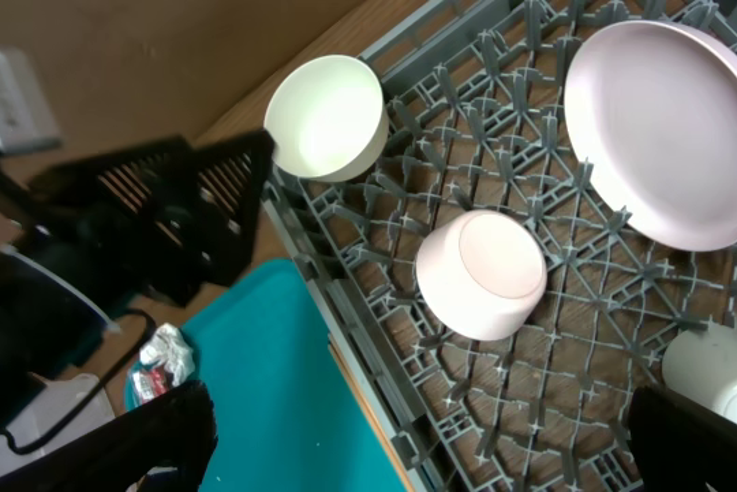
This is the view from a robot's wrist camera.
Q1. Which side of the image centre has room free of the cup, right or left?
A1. left

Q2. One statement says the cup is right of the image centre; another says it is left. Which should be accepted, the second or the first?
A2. the first

